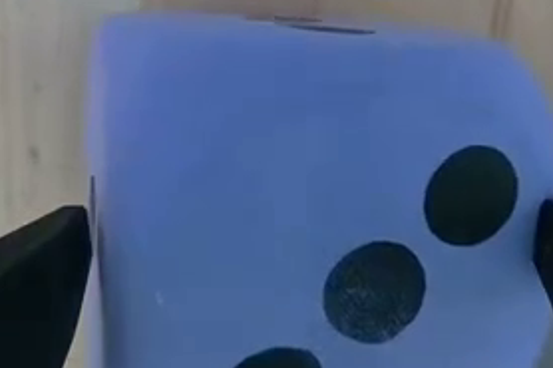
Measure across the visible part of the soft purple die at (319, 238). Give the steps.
Actual size ≈ 7.1 cm
Opposite edges: (98, 238), (532, 238)
Apparent size = 532 − 98 = 434 px
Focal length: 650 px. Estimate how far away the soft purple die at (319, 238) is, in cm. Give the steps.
Distance = focal length × actual size ÷ apparent size = 650 × 7.1 ÷ 434 = 10.6 cm
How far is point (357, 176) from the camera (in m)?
0.099
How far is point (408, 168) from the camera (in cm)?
10.0
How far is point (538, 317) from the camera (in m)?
0.110
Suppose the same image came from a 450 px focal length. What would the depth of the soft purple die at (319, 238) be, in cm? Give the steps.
Distance = focal length × actual size ÷ apparent size = 450 × 7.1 ÷ 434 = 7.4 cm
